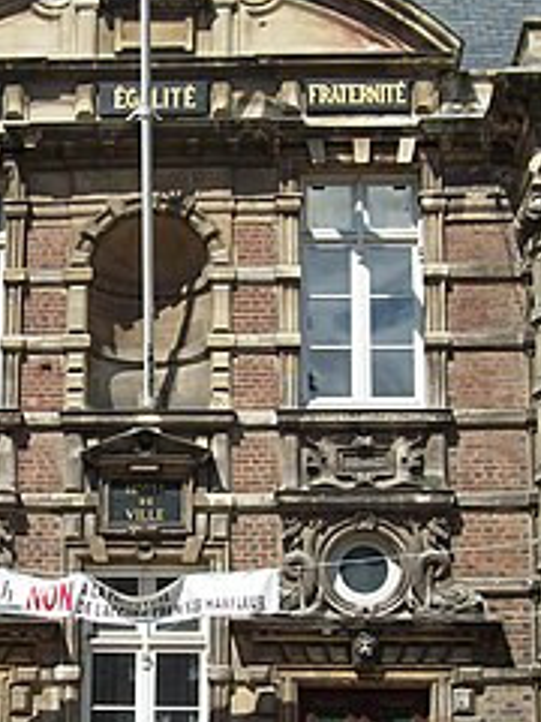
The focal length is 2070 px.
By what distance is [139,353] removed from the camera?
20362 mm

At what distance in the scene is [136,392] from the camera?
20.2 meters

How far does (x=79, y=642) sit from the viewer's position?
1889cm

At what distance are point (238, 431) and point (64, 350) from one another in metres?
1.86

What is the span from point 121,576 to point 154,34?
5.43m

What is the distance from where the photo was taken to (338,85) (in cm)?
2036

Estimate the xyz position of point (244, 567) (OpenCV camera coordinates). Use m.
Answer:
(-0.24, 1.90, 19.08)

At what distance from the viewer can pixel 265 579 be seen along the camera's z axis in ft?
60.3

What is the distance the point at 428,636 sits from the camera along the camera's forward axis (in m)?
18.8

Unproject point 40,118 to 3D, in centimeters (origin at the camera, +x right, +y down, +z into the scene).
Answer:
(-226, -238, 2034)

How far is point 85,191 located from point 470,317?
12.9 ft

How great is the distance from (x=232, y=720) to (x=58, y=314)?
4262 millimetres

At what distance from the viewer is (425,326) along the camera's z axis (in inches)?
778

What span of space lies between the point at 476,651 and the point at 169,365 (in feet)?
13.4

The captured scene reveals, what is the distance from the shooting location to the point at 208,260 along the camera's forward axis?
20.2m

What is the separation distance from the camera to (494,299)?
65.1ft

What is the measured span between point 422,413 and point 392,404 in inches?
13.6

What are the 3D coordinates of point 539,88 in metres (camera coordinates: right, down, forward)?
(2.44, -2.47, 19.13)
